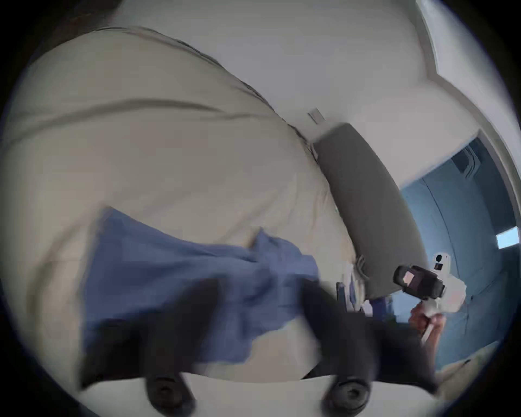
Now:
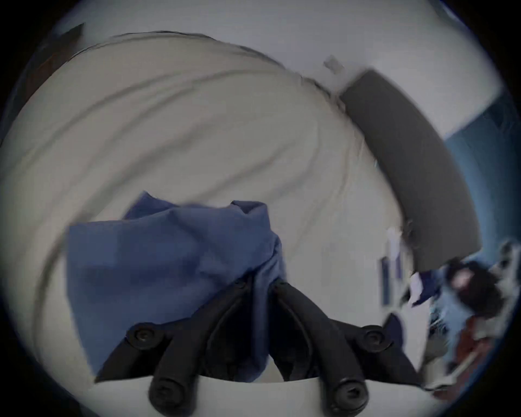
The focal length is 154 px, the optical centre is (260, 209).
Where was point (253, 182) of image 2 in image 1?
[267, 218]
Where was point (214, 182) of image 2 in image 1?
[248, 215]
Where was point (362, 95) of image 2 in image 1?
[334, 149]
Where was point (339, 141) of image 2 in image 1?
[312, 190]
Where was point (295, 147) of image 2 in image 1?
[286, 194]
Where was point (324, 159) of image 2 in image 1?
[303, 205]
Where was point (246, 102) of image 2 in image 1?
[258, 152]
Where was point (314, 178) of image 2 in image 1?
[297, 219]
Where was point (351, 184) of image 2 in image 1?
[318, 224]
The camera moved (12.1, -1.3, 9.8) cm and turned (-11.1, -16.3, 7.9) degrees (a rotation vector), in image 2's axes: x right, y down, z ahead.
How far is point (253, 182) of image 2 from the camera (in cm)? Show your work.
In image 1: (267, 218)
Lens distortion: small
Corrected for the turn = (267, 218) rotated by (11.1, 16.3, -7.9) degrees = (312, 183)
Parallax in x = 312 − 253 = 59 px
Pixels from centre = 312 − 260 = 52 px
Depth = (focal length × move right − pixels from centre × move ahead) ÷ parallax = (154 × 12.1 − 52 × 9.8) ÷ 59 = (1863.4 − 509.6) ÷ 59 = 1353.8 ÷ 59 = 22.9 cm
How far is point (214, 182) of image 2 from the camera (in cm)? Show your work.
In image 1: (248, 215)
Lens distortion: small
Corrected for the turn = (248, 215) rotated by (11.1, 16.3, -7.9) degrees = (291, 183)
Parallax in x = 291 − 214 = 77 px
Pixels from centre = 291 − 260 = 31 px
Depth = (focal length × move right − pixels from centre × move ahead) ÷ parallax = (154 × 12.1 − 31 × 9.8) ÷ 77 = (1863.4 − 303.8) ÷ 77 = 1559.6 ÷ 77 = 20.3 cm
